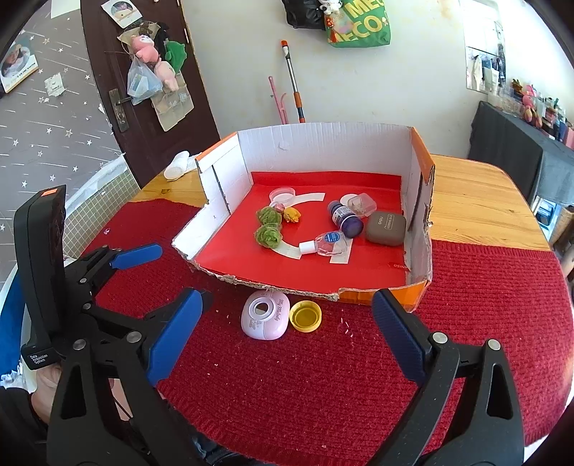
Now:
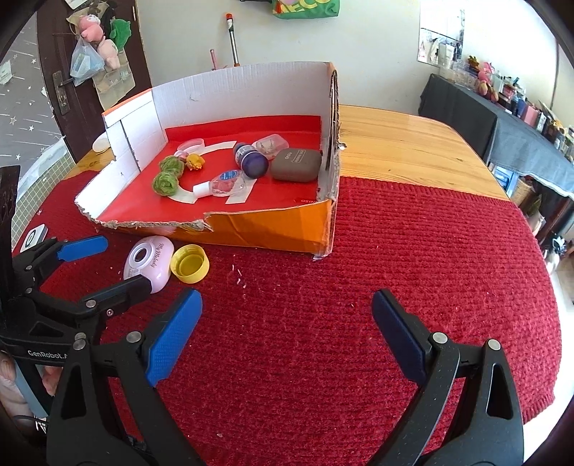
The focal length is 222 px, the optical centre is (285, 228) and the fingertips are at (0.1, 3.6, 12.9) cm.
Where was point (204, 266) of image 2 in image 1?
[318, 319]
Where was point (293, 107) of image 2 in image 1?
[378, 166]
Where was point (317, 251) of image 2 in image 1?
[407, 309]
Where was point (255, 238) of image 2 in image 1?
[365, 301]
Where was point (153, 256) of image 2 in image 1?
[275, 311]
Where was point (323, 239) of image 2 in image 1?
[414, 303]
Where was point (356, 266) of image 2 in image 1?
[432, 319]
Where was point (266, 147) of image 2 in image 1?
[356, 205]
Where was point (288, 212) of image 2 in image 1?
[399, 290]
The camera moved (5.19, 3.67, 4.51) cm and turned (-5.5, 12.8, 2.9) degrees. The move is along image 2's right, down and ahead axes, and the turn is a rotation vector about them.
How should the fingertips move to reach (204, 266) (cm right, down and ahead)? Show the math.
Same point in image 1: (318, 319)
Lens distortion: too large to triangulate
Depth by eye ≈ 15.5 cm
Right of the camera ≈ -6.0 cm
Down from the camera ≈ 2.8 cm
Offset = (right, down, depth) - fingertips = (-6.0, 2.8, 15.5) - (0.1, 3.6, 12.9) = (-6.1, -0.8, 2.6) cm
Between the fingers? no
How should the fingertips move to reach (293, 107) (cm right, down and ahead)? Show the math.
Same point in image 1: (378, 166)
Lens distortion: too large to triangulate
Depth by eye ≈ 26.6 cm
Right of the camera ≈ 1.1 cm
Down from the camera ≈ -16.4 cm
Offset = (right, down, depth) - fingertips = (1.1, -16.4, 26.6) - (0.1, 3.6, 12.9) = (1.0, -20.0, 13.7) cm
Between the fingers? no
